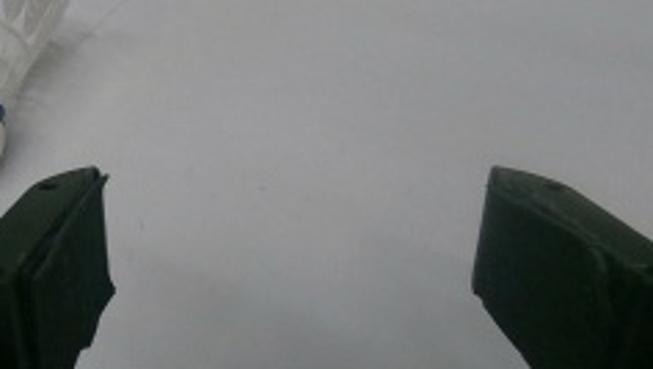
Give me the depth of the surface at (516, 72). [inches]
The surface at (516, 72) sits about 7.9in away.
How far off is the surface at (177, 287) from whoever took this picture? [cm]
It's roughly 14.6cm from the lens.
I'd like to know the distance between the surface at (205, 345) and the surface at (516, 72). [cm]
13.2cm
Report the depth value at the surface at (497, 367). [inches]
Depth: 5.2in.
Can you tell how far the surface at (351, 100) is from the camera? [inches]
It's 7.6in away.
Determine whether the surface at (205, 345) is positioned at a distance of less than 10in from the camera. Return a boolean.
True
